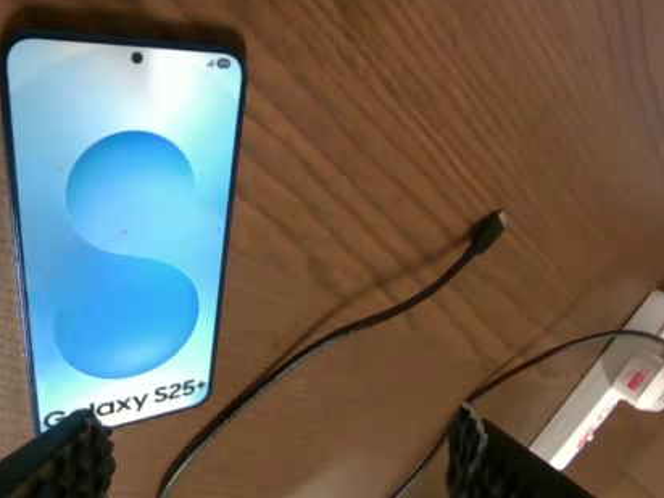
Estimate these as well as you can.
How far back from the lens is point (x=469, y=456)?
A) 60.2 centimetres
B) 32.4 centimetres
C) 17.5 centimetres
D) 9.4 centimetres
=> D
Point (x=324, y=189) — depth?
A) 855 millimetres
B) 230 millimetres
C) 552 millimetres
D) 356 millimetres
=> B
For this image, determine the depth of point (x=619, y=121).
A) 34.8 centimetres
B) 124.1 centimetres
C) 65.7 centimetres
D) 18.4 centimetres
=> A
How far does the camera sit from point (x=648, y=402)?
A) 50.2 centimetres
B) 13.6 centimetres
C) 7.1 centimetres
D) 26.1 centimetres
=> A
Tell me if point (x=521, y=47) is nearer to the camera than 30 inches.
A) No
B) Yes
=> B
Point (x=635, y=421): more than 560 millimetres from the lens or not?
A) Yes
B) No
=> A
